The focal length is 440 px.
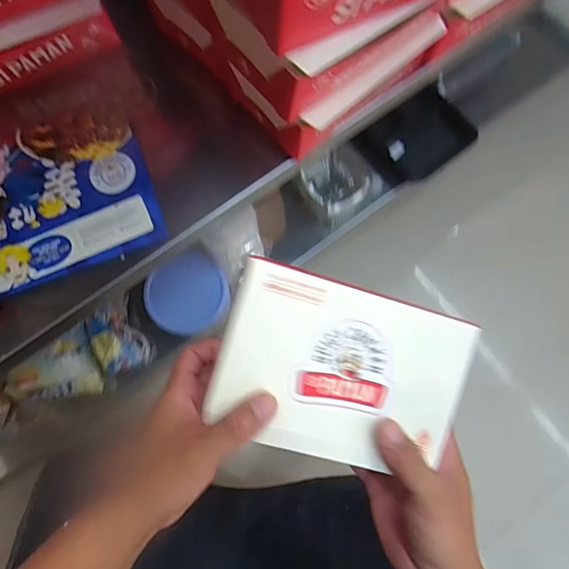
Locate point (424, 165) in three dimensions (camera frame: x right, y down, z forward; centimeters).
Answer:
(25.7, -21.9, 80.7)

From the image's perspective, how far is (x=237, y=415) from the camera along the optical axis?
28.8cm

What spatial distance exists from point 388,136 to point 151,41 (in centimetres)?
44.1

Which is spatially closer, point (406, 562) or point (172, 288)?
point (406, 562)

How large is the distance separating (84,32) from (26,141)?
0.409 feet

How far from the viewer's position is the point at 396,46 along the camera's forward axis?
37.4cm

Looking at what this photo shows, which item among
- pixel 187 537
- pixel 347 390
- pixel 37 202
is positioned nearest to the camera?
pixel 347 390

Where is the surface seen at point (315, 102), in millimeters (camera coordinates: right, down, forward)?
(26, -152, 369)

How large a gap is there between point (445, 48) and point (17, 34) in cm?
41.8

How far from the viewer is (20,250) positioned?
16.06 inches

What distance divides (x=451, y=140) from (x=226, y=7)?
58.7 cm

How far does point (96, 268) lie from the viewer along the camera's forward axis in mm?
418

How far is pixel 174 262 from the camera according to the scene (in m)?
0.692

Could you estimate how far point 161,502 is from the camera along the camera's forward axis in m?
0.286

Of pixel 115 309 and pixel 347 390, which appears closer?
pixel 347 390

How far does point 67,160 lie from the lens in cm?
42.7

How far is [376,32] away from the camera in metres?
0.325

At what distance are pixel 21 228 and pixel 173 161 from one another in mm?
325

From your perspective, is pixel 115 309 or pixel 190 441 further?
pixel 115 309

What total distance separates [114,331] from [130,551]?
466 millimetres

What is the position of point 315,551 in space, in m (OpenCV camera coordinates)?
(0.035, 0.304, 0.502)

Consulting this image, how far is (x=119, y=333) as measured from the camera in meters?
0.717

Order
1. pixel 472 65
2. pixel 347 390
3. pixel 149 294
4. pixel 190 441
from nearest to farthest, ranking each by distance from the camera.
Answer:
pixel 190 441
pixel 347 390
pixel 149 294
pixel 472 65
